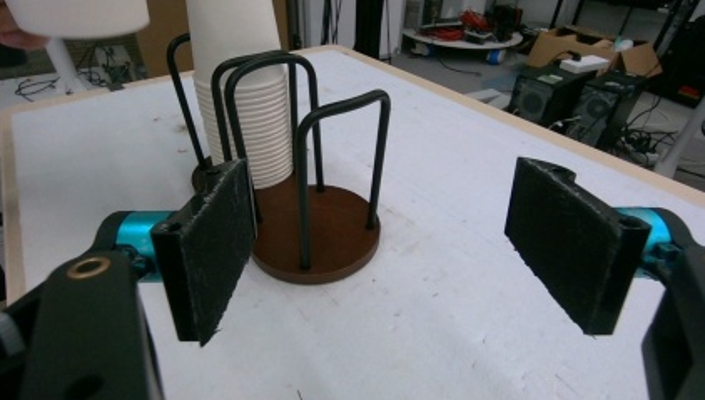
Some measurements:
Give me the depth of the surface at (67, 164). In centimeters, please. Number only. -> 37.4
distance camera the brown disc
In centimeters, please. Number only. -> 28.9
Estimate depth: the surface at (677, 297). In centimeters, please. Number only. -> 6.4
